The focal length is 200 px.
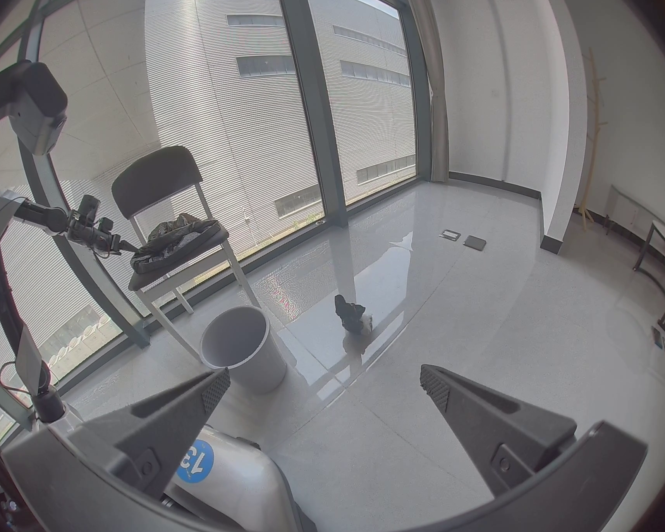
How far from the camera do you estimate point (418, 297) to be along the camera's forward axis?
0.843m

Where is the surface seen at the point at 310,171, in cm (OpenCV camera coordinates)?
(-15.2, -65.7, 131.7)

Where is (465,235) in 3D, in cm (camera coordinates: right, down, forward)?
(87.6, -20.3, 117.5)

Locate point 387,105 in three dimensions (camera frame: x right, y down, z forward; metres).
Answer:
(0.532, -1.498, 1.543)

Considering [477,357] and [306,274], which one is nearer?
[477,357]

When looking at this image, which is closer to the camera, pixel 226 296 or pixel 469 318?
pixel 469 318

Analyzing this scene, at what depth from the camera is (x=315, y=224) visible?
4.771 ft

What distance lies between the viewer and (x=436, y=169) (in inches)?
81.31

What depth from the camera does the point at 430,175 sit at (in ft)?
7.056

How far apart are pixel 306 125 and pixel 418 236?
103.8 cm

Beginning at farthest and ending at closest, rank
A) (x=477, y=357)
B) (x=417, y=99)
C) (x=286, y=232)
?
(x=417, y=99) → (x=286, y=232) → (x=477, y=357)

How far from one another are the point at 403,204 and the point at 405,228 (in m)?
0.484

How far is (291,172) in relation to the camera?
1.229 m

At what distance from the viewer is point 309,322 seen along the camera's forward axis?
82.7 centimetres

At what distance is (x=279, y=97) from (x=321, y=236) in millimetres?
959

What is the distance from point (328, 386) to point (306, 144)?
1368 millimetres

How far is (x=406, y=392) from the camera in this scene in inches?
21.17

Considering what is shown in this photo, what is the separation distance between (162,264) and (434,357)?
3.049 feet

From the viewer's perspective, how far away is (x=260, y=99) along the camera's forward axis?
91.7cm

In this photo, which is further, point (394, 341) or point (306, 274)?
point (306, 274)

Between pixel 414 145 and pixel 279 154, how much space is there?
172.5cm

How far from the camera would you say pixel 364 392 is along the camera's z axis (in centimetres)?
56.3

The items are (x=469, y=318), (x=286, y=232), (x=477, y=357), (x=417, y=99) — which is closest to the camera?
(x=477, y=357)
